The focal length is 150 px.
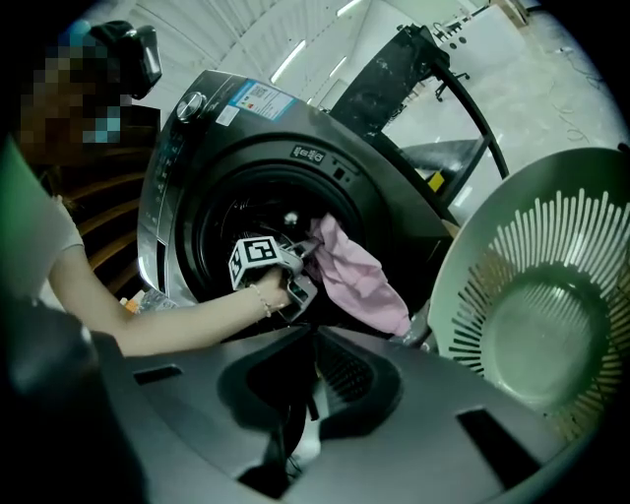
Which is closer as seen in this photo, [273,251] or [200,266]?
[273,251]

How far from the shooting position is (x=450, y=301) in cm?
15.5

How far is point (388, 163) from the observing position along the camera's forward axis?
0.830 ft

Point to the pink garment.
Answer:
[359, 280]

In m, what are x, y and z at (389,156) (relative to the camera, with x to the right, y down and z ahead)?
(0.222, -0.295, 0.383)

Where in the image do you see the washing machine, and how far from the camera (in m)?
[246, 129], 0.195 m

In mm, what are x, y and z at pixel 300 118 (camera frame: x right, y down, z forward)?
(-28, -228, 203)

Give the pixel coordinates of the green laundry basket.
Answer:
[551, 316]

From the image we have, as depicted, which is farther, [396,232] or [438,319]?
[396,232]

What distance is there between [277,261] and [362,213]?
18.8 centimetres

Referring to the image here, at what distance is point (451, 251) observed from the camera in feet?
0.487

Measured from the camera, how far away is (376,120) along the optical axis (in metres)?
0.317

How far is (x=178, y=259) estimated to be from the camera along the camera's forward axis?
26.5 cm

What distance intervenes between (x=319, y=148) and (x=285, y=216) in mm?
527

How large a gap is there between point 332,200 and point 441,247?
33.6 centimetres

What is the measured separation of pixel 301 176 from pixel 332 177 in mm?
56

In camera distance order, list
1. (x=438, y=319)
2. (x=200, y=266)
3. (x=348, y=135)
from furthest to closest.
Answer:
(x=200, y=266) > (x=348, y=135) > (x=438, y=319)

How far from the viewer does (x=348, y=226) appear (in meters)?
0.298

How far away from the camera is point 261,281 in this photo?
9.34 inches

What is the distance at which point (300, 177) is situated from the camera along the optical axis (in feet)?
0.824
